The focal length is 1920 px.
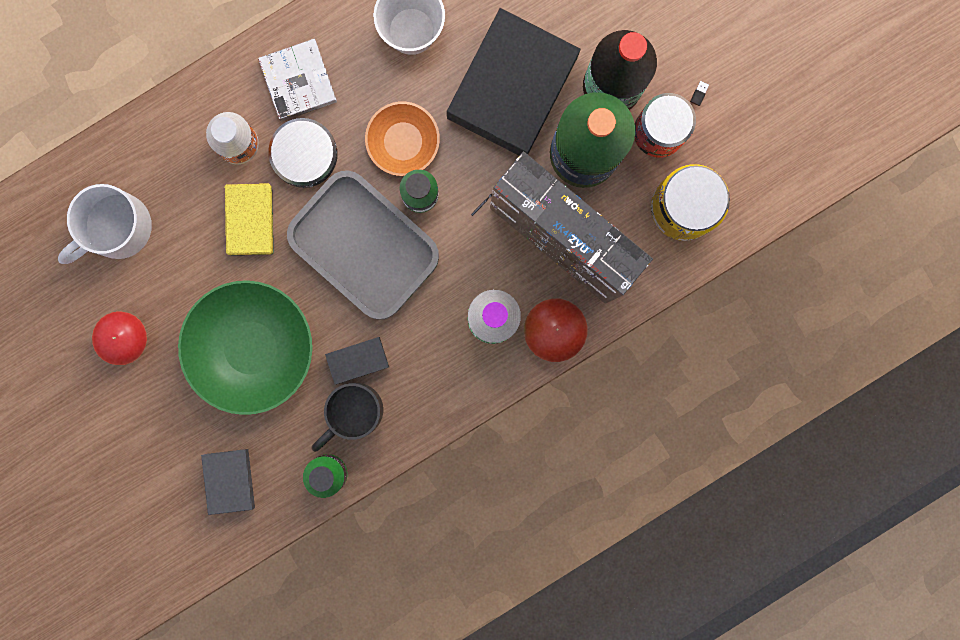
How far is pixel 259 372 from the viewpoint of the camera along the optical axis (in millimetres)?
2426

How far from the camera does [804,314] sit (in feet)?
10.445

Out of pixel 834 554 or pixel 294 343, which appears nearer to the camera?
pixel 834 554

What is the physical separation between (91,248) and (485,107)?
1.689ft

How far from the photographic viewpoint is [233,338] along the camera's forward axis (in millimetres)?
2426

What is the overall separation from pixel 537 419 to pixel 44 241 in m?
1.020

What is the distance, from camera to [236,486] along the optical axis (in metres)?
2.391

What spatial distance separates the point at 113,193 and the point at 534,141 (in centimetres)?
53.3

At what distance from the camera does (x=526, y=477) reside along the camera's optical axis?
3.173 m

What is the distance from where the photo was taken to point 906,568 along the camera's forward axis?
3.174 m

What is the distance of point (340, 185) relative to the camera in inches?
95.81

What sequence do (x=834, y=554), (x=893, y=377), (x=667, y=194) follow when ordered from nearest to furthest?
(x=834, y=554) < (x=667, y=194) < (x=893, y=377)

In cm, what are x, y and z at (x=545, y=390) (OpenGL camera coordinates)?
(10.8, -11.7, -317.7)

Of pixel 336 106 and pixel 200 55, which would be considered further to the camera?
pixel 200 55

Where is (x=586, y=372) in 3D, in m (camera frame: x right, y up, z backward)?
(0.176, -0.087, -3.178)

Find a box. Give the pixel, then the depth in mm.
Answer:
(568, 229), 2158 mm

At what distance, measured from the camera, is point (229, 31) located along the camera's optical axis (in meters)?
3.188

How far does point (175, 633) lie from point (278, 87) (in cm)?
112.9

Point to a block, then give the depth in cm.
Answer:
[357,360], 239.9 cm
